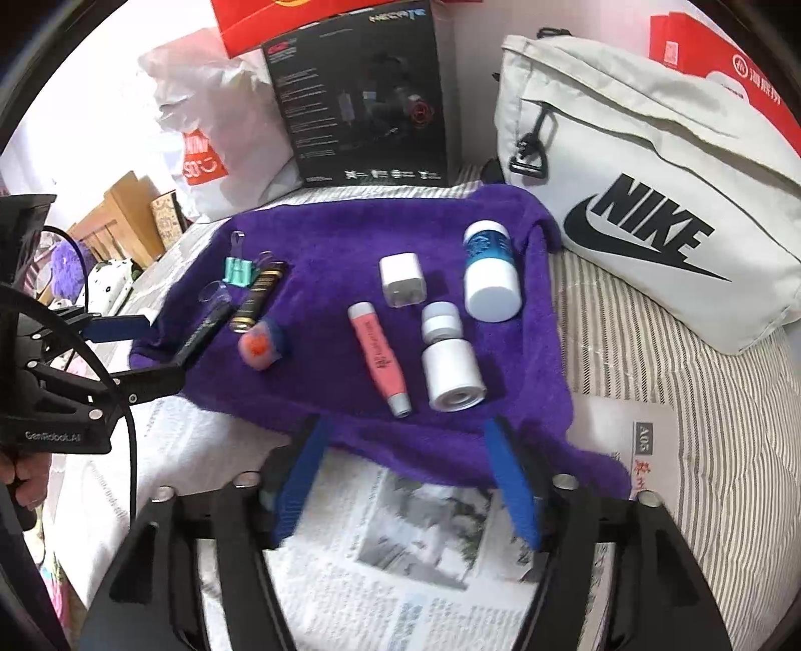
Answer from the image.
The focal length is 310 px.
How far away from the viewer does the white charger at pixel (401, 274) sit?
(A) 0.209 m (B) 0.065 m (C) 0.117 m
A
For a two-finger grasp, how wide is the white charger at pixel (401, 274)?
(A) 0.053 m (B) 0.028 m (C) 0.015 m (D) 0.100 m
B
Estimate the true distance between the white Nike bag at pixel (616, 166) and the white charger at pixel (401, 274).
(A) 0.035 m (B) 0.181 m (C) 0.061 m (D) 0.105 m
B
